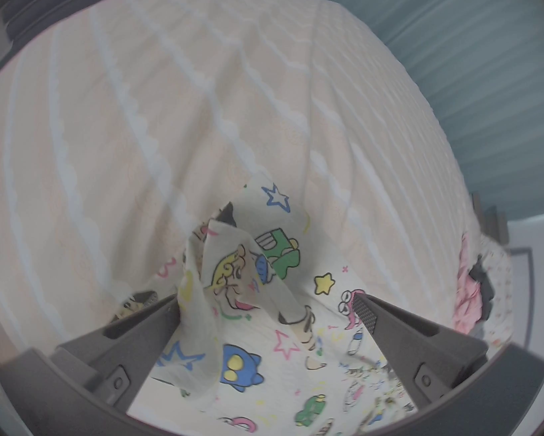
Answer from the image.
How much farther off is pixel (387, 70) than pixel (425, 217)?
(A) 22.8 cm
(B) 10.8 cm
(B)
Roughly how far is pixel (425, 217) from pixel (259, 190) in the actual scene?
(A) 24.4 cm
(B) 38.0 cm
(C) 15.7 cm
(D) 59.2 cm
(B)
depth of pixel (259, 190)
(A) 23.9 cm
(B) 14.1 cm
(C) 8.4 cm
(B)
